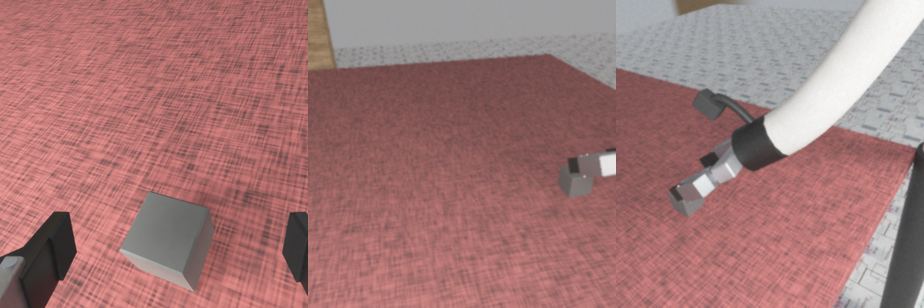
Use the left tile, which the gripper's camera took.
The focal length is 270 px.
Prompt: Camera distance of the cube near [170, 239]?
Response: about 14.4 cm

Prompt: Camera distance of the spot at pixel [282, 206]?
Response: about 17.7 cm

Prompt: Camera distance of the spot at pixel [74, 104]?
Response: about 31.2 cm

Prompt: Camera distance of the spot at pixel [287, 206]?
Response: about 17.6 cm

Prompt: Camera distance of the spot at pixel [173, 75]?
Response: about 29.8 cm

